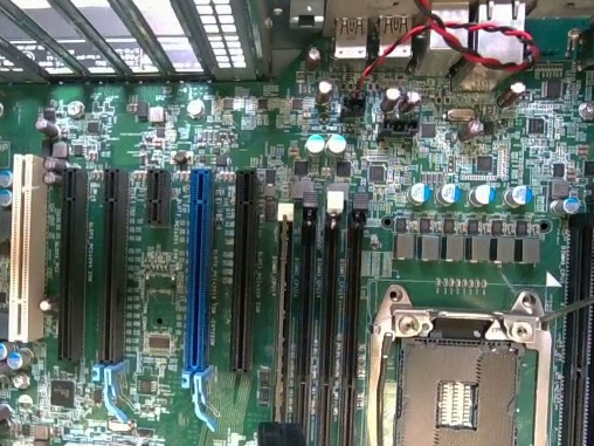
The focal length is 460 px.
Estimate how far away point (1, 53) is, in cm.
19.3
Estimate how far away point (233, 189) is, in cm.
21.3
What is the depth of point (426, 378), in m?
0.203
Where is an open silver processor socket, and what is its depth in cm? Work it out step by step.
Position in the image: (461, 392)
Edges: (366, 399), (548, 408)
Size in pixels = √((548 − 366)² + (408 − 399)²) = 182 px
Actual size ≈ 7.8 cm
Depth = focal length × actual size ÷ size in pixels = 460 × 7.8 ÷ 182 = 19.7 cm
